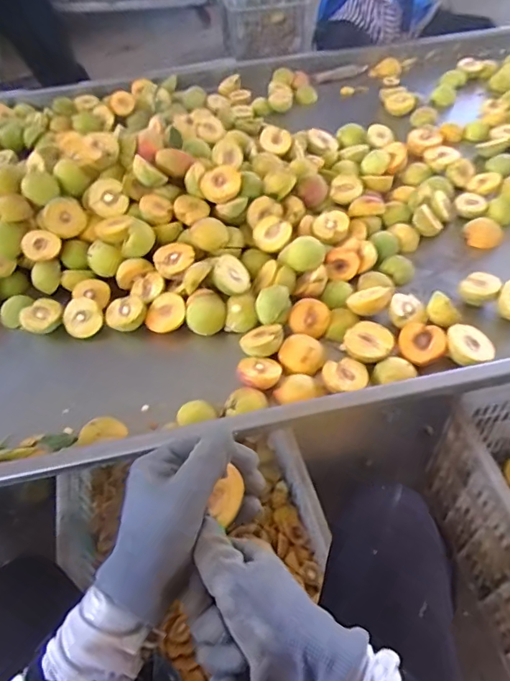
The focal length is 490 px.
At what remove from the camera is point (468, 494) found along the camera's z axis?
0.815 metres

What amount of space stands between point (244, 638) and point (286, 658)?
2.8cm

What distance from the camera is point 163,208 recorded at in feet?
2.783

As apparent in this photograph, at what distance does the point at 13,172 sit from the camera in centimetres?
93.6

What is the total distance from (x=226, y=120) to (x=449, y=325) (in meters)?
0.705

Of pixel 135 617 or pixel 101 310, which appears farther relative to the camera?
pixel 101 310

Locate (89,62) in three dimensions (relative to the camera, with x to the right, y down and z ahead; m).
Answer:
(-0.598, -1.005, 1.783)

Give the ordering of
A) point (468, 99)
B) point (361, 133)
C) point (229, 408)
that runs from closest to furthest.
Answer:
point (229, 408)
point (361, 133)
point (468, 99)

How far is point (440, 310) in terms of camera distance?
0.697 metres

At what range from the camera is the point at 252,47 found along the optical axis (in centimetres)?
220.3

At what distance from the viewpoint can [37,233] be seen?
0.799 meters

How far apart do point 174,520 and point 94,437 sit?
1.063 ft

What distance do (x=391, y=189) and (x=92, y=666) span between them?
0.880m

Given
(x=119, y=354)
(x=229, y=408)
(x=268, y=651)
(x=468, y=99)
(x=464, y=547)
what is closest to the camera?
(x=268, y=651)

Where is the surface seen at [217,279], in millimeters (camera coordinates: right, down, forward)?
(-54, -89, 724)

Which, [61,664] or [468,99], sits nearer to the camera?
[61,664]

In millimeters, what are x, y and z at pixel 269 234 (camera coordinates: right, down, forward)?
(24, -176, 825)

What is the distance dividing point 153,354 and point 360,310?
1.053 feet

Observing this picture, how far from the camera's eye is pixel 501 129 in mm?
1026

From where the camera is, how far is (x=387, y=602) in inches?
18.91

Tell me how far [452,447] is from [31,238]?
2.557 ft

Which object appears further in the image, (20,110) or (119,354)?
(20,110)

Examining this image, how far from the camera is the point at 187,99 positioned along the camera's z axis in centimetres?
118.0
